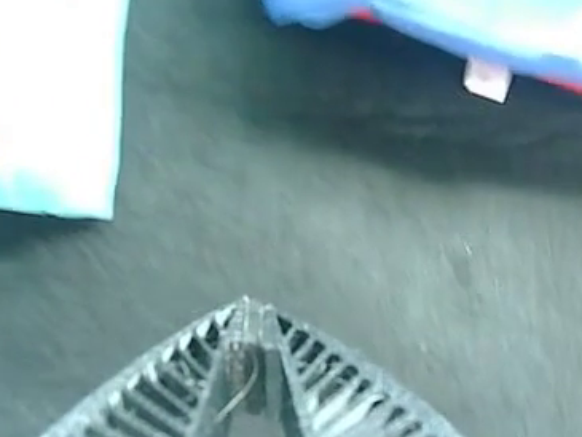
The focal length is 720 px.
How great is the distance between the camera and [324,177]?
0.754ft

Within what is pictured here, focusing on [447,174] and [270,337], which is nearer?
[270,337]

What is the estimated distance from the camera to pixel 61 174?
0.647 feet

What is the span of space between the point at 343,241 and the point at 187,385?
0.12m

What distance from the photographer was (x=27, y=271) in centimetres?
19.9

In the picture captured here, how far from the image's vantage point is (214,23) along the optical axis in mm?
239

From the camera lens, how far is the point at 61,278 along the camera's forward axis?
20.0cm

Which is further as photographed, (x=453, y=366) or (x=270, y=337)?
(x=453, y=366)

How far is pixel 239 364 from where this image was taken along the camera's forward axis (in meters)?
0.12

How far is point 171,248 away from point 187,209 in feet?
0.04

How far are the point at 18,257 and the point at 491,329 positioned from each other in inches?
5.59

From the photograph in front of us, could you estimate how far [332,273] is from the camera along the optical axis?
22.0 centimetres

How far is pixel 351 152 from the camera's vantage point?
0.23m

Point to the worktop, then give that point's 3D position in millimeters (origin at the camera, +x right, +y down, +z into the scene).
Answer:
(501,291), at (67, 23, 232)

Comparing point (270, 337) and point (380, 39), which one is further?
point (380, 39)

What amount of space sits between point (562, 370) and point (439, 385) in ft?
0.14

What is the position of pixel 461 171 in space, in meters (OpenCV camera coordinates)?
(0.057, -0.016, 0.243)

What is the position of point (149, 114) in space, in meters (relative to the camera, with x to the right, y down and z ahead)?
(-0.044, -0.032, 0.223)
